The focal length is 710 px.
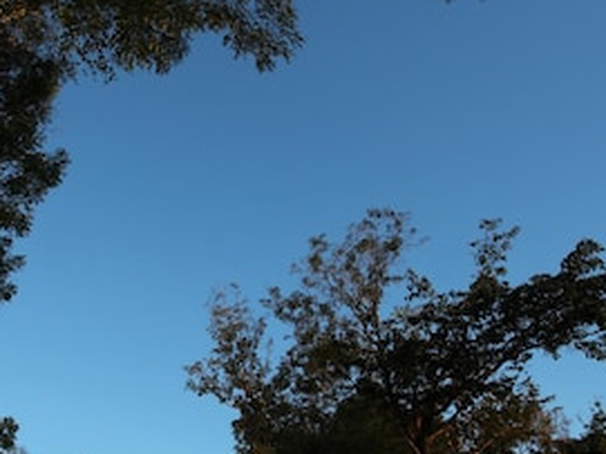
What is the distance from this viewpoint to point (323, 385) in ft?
80.6

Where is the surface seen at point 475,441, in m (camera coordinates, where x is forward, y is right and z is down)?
(23.17, 5.18, 6.72)

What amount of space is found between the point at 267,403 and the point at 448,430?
22.9 feet

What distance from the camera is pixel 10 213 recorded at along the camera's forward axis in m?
11.9

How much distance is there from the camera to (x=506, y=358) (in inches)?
774

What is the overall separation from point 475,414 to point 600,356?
4055 millimetres

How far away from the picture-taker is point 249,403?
26.1 metres

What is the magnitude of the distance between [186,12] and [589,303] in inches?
532

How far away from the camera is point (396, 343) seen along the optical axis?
20360mm

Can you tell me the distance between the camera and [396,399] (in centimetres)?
2031

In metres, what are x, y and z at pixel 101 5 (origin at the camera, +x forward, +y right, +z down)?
(8.35, -2.45, -2.68)

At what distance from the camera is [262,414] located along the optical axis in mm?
26202

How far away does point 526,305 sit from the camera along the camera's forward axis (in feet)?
62.5

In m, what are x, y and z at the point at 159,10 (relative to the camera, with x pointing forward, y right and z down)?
(8.12, -1.68, -2.51)

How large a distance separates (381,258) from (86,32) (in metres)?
14.3

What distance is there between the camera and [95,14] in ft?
27.7
